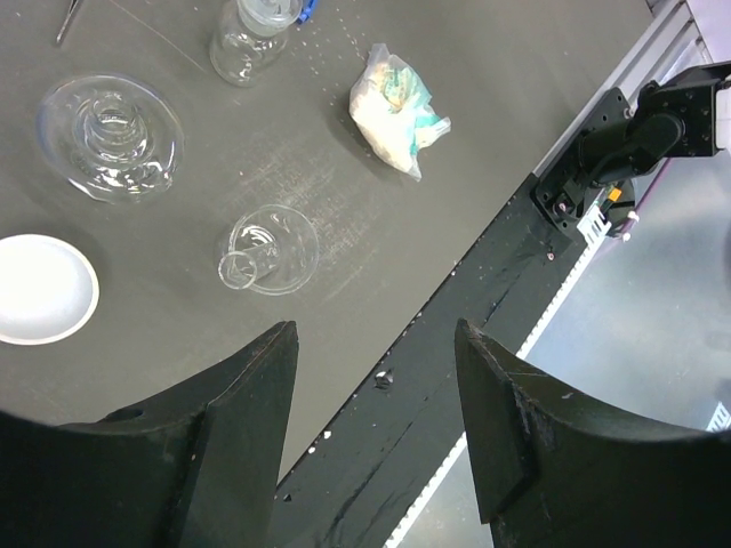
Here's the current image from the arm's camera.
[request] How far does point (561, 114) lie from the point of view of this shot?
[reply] approximately 49.9 cm
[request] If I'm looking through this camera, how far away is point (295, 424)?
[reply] approximately 35.9 cm
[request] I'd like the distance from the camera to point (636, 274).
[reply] approximately 55.5 cm
